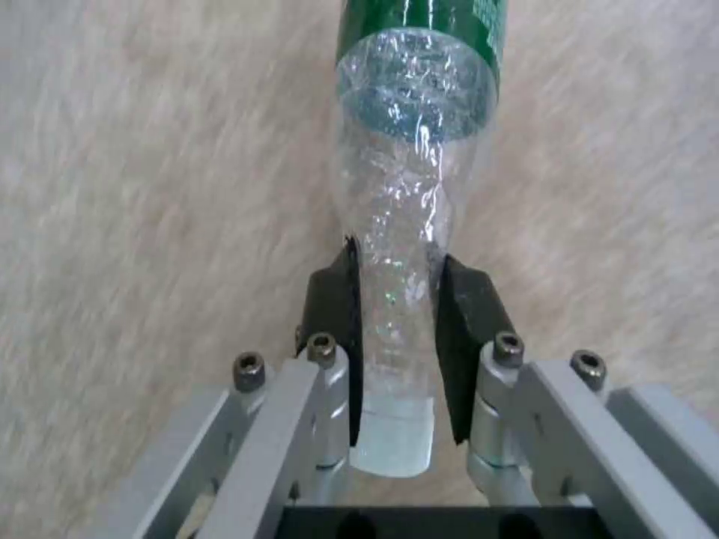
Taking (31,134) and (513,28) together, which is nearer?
(31,134)

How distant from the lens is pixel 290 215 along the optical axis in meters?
0.169

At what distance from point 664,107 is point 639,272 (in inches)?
4.24

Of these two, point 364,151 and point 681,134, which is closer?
point 364,151

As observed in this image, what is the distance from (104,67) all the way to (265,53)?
75 mm

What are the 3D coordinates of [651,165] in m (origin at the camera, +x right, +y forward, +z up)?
(0.184, 0.228, 0.049)

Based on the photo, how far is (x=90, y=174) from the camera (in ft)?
0.508

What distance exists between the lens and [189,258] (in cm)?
15.4

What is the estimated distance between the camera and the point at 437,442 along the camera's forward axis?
0.155 m

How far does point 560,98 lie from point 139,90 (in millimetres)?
238

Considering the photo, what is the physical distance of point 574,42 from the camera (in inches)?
9.70

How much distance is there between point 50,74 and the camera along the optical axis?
0.163 metres

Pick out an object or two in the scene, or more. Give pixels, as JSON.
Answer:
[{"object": "green label", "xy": [422, 22]}]

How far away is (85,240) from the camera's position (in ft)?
0.483

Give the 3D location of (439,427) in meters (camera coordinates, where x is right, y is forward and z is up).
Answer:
(0.034, 0.156, -0.051)

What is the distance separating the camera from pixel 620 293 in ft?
0.642

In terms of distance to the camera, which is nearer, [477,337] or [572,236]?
[477,337]

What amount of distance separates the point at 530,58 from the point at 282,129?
164 mm
